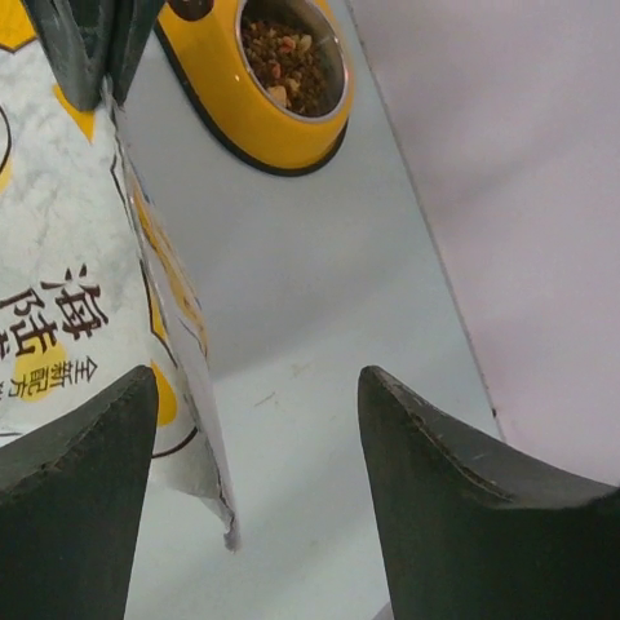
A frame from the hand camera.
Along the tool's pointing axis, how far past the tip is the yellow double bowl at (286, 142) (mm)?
381 mm
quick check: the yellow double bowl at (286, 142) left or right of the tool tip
right
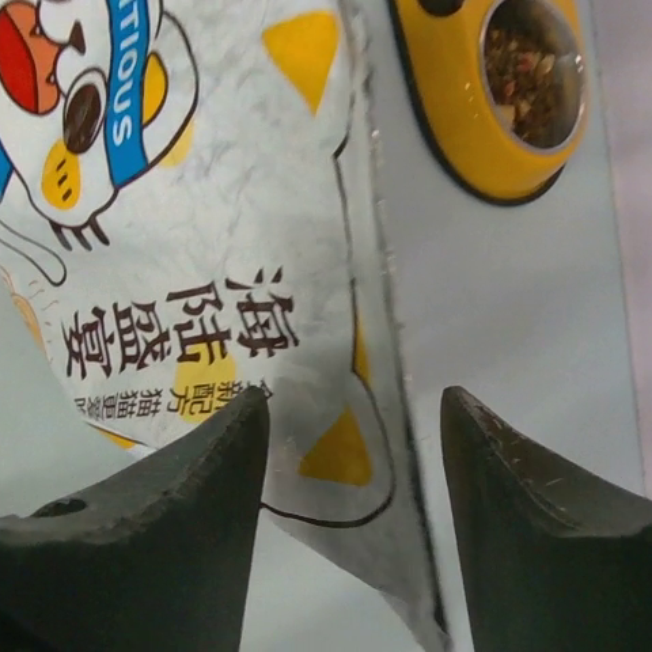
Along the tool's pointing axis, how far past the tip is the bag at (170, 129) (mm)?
61 mm
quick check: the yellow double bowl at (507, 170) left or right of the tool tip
right
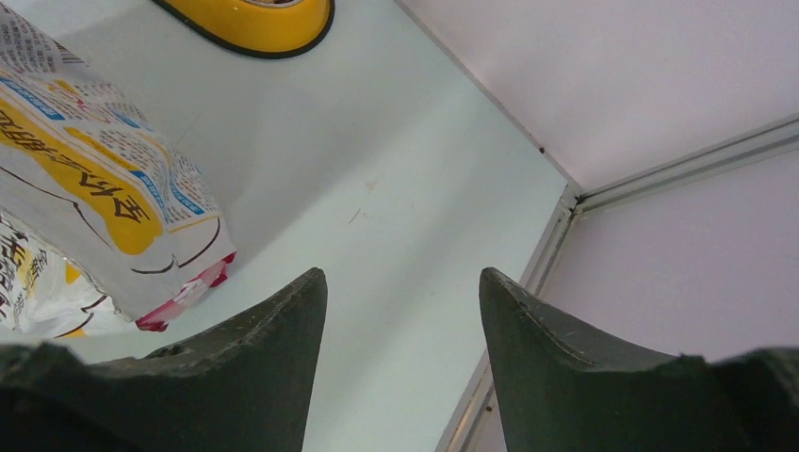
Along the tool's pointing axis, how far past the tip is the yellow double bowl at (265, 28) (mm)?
403 mm
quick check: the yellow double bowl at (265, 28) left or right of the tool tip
left
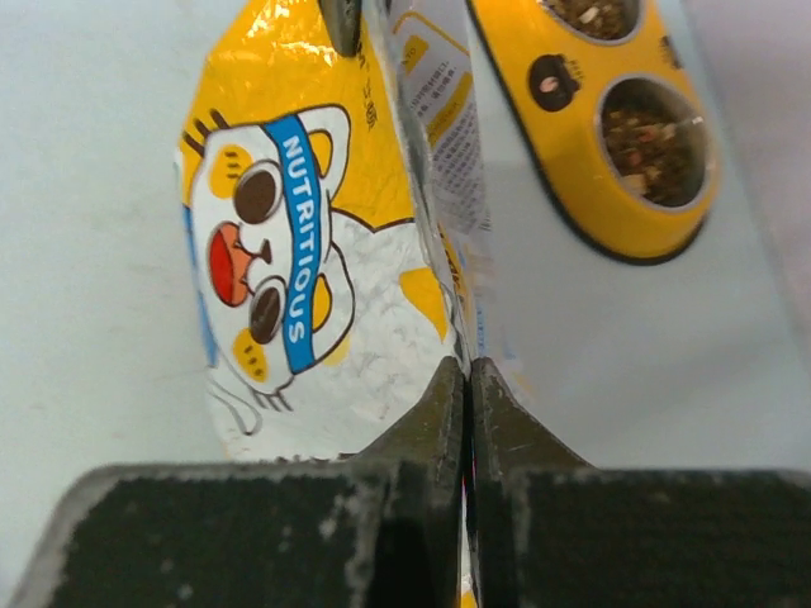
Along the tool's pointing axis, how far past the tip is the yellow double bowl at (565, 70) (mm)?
385 mm
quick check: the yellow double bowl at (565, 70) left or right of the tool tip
right
